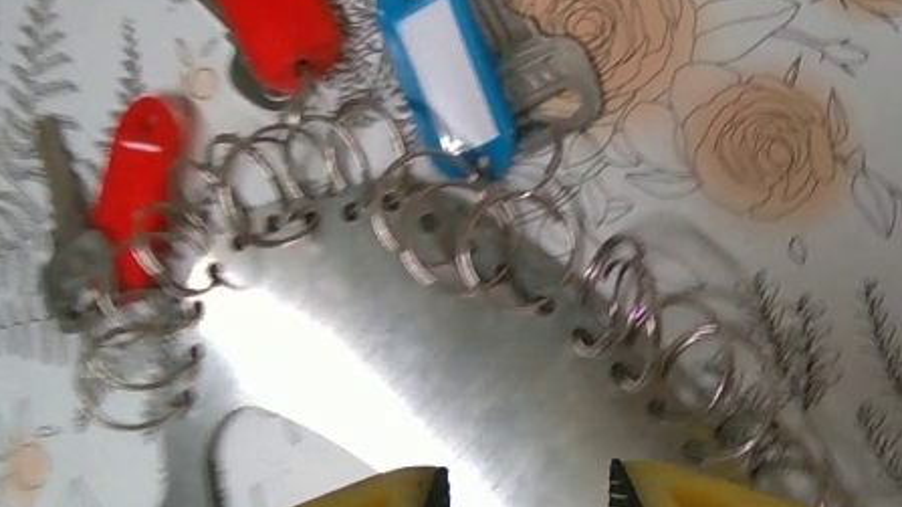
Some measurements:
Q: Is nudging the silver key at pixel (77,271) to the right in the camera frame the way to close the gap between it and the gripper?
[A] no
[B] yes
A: [B]
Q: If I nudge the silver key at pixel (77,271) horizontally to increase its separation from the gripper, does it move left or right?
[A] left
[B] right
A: [A]
